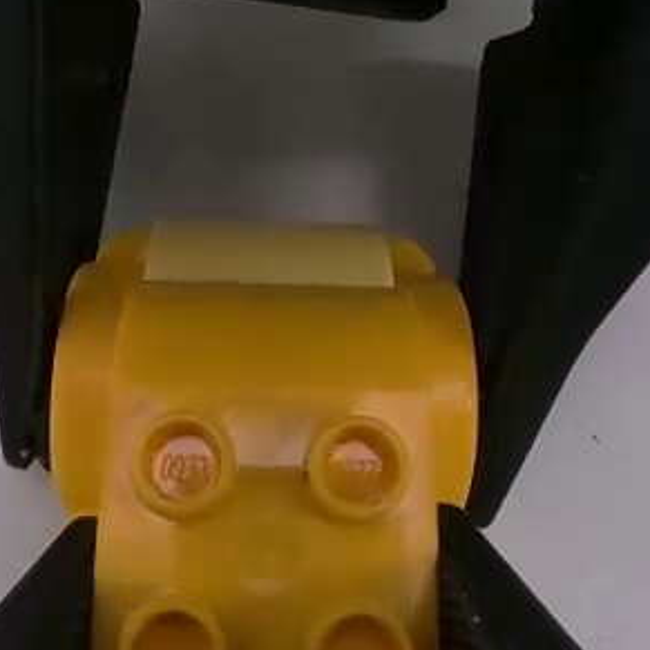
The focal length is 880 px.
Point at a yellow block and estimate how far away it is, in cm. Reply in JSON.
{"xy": [266, 385], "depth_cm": 8.4}
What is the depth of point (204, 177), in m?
0.152
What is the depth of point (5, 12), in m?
0.089
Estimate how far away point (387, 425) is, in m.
0.081
